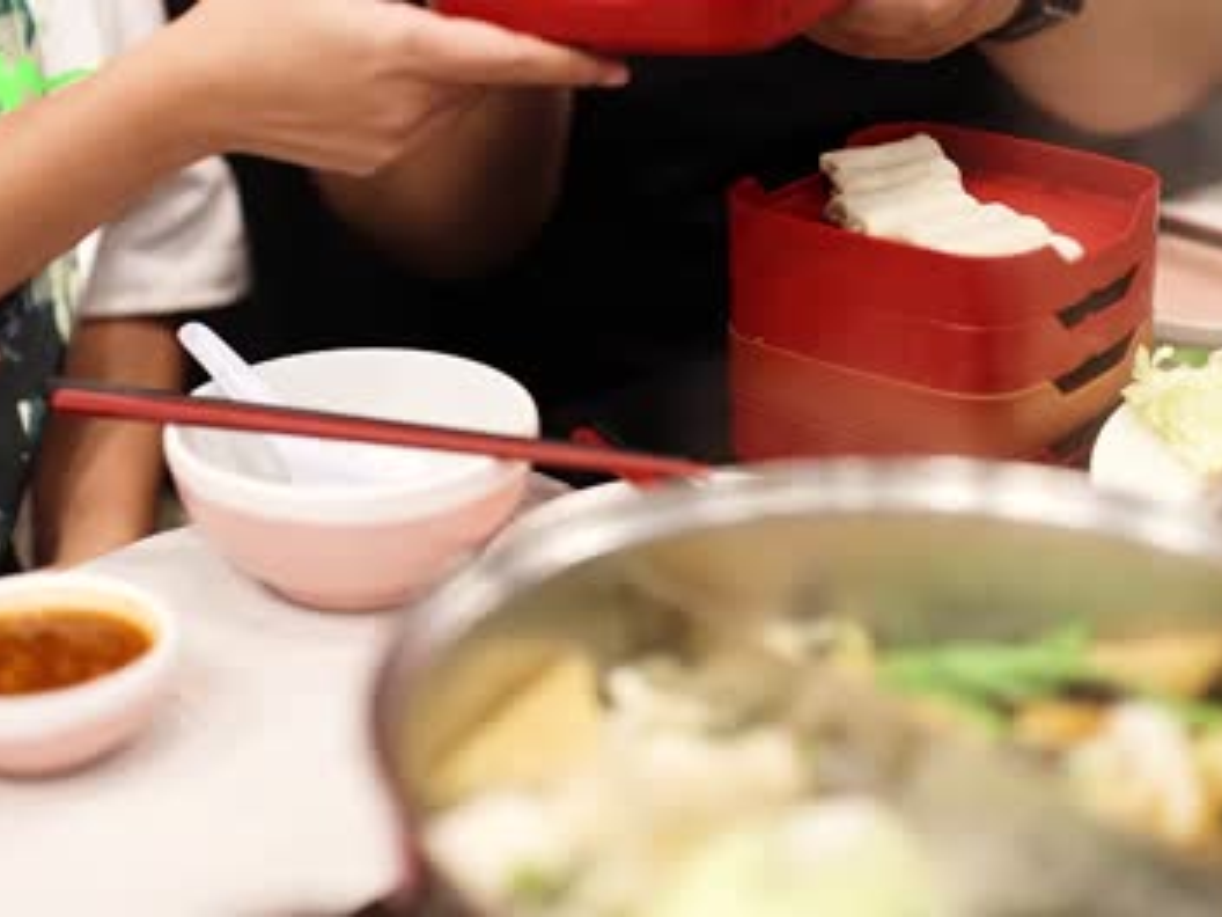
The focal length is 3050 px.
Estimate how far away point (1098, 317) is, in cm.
100.9
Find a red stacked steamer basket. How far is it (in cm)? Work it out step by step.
Location: (942, 314)
Edges: (730, 356), (1154, 269)
Size in the image = √((1154 − 730)² + (356 − 269)²) = 433 px
Physical size ≈ 14.3 cm
Depth = focal length × physical size / size in the image = 3050 × 14.3 / 433 = 100.7 cm
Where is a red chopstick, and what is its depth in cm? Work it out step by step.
Location: (348, 428)
Edges: (50, 394), (702, 470)
Size in the image = √((702 − 50)² + (470 − 394)²) = 656 px
Physical size ≈ 19.7 cm
Depth = focal length × physical size / size in the image = 3050 × 19.7 / 656 = 91.6 cm
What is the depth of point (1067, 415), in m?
1.01
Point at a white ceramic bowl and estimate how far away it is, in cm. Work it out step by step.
Location: (362, 512)
Edges: (196, 522), (539, 428)
Size in the image = √((539 − 196)² + (522 − 428)²) = 356 px
Physical size ≈ 11.0 cm
Depth = focal length × physical size / size in the image = 3050 × 11.0 / 356 = 94.2 cm
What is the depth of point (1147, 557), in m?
0.72
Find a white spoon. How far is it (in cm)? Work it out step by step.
Location: (258, 390)
Edges: (182, 328), (366, 481)
Size in the image = √((366 − 182)² + (481 − 328)²) = 239 px
Physical size ≈ 7.8 cm
Depth = focal length × physical size / size in the image = 3050 × 7.8 / 239 = 99.5 cm
